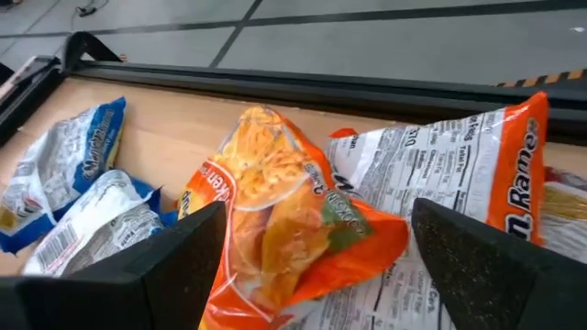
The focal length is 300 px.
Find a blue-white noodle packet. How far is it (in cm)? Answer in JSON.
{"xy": [111, 219], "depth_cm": 20.9}
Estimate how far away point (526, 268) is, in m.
0.06
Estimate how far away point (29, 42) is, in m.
3.18
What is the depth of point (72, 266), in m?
0.20
